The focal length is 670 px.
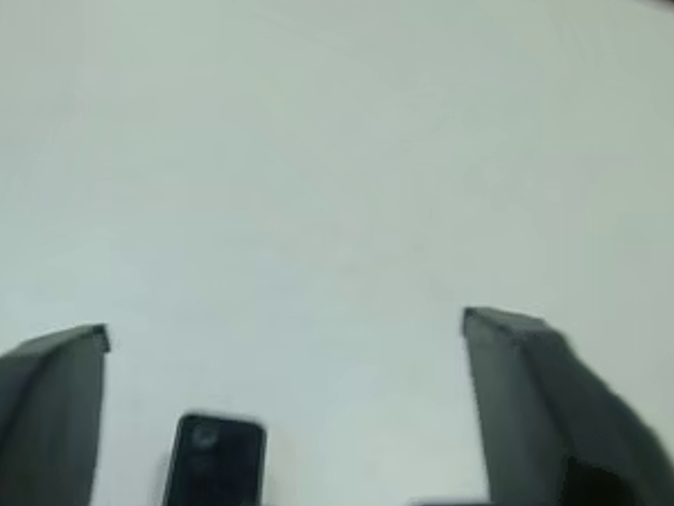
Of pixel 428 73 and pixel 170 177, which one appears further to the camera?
pixel 428 73

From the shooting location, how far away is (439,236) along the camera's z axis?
0.316m

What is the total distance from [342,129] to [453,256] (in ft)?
0.325

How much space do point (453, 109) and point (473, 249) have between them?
0.388 ft

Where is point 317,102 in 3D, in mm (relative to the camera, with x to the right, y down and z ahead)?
(-11, -79, 378)

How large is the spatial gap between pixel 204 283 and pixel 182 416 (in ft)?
0.251

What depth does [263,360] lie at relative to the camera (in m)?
0.238

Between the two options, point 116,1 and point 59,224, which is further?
point 116,1

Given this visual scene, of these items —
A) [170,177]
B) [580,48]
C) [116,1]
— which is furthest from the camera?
[580,48]

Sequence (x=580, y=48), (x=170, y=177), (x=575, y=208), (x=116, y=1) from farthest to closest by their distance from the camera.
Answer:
(x=580, y=48) → (x=116, y=1) → (x=575, y=208) → (x=170, y=177)

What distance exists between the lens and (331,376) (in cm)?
24.0

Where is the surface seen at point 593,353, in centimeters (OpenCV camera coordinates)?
(10.4, 4.1, 28.0)

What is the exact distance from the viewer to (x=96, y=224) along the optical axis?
27.1cm

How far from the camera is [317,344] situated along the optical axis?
250mm

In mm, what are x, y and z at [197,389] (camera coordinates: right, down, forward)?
(-47, 46, 222)

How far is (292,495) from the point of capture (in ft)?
0.659

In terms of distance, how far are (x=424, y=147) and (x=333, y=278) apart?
0.394 ft

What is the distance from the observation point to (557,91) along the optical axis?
446 mm

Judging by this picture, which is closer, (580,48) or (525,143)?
(525,143)

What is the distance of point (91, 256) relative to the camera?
257 millimetres

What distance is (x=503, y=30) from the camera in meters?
0.494

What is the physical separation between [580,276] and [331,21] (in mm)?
235

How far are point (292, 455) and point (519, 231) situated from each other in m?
0.173
